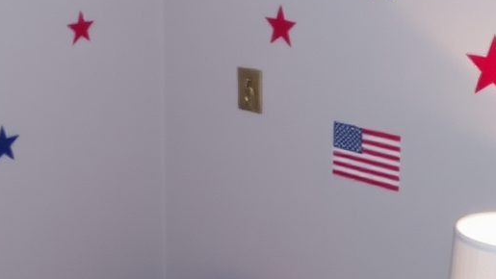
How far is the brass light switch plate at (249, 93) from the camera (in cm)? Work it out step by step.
Opposite edges: (249, 68), (249, 112)
Physical size ≈ 11.6 cm
Size in pixels = 112 - 68 = 44 px
Focal length ≈ 1100 px
Depth = focal length × physical size / size in pixels = 1100 × 11.6 / 44 = 290.0 cm
